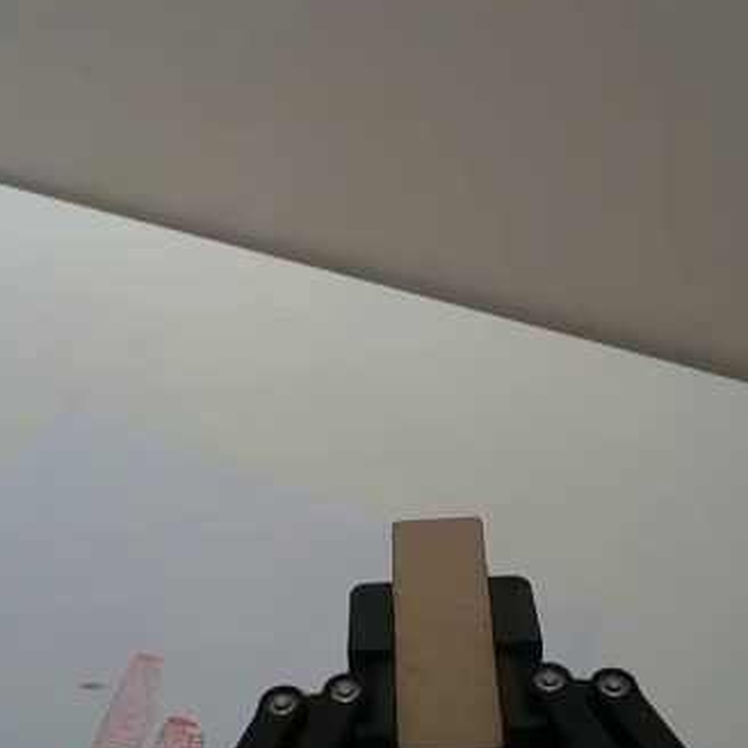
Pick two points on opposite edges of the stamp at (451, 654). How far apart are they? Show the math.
Actual size ≈ 1.7 cm
Edges: (396, 657), (494, 652)
Size in pixels = √((494 − 396)² + (657 − 652)²) = 98 px
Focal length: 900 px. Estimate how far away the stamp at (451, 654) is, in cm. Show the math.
Distance from the camera = focal length × actual size ÷ size in pixels = 900 × 1.7 ÷ 98 = 15.6 cm
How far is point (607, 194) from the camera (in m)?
0.39
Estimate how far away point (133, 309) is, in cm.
40.3
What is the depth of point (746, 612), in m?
0.30
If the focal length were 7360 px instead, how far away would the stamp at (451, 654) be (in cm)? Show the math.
Distance from the camera = focal length × actual size ÷ size in pixels = 7360 × 1.7 ÷ 98 = 127.7 cm
